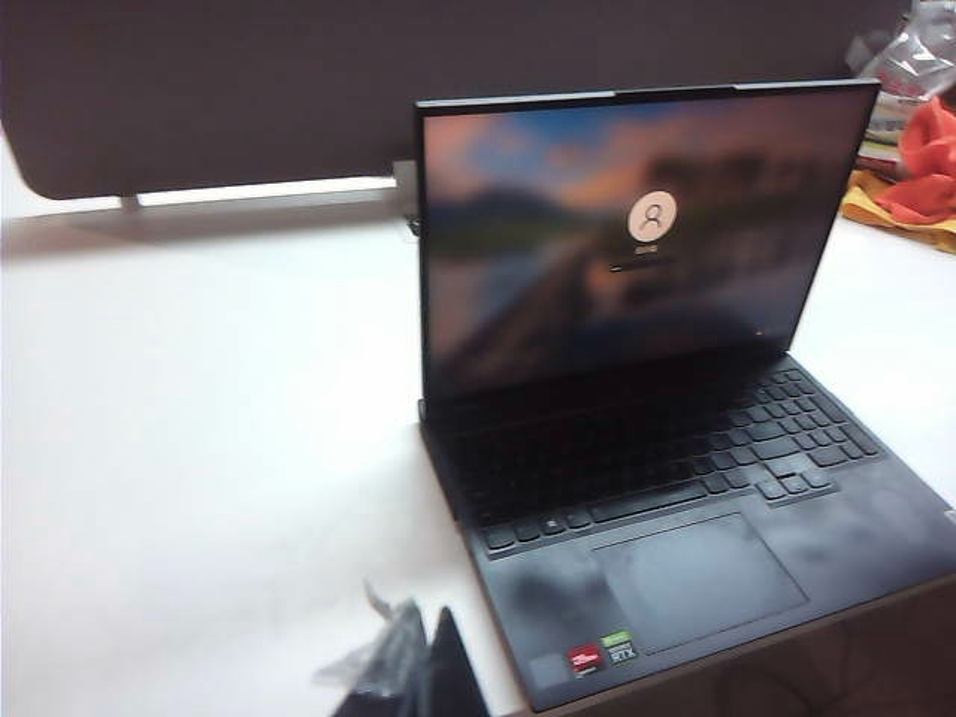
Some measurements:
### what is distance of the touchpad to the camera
44.3 centimetres

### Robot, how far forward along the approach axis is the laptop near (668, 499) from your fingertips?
32.2 centimetres

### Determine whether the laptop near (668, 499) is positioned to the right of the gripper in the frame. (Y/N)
Y

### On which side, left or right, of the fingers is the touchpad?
right

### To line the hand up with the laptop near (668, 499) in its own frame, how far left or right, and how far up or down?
right by 13.6 centimetres, down by 25.0 centimetres

